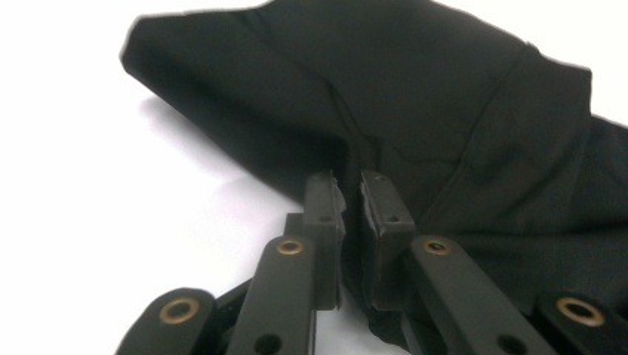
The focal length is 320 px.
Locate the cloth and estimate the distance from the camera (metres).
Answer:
(413, 111), 0.172 metres

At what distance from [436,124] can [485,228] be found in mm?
61

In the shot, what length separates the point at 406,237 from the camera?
2.95 inches

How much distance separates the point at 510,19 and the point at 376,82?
0.508ft

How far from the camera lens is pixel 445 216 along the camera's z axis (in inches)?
5.30

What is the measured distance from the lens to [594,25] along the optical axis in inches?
11.66

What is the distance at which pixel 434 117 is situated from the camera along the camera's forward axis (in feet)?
0.568

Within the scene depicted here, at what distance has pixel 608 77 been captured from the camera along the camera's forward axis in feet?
0.840

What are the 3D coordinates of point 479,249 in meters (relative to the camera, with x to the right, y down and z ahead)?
(0.068, 0.029, 0.131)

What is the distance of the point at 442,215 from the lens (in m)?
0.134

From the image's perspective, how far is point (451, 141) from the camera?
0.548 feet

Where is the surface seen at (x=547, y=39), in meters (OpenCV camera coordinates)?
(0.185, -0.110, 0.252)

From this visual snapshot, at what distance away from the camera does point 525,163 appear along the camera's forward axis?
0.171 meters
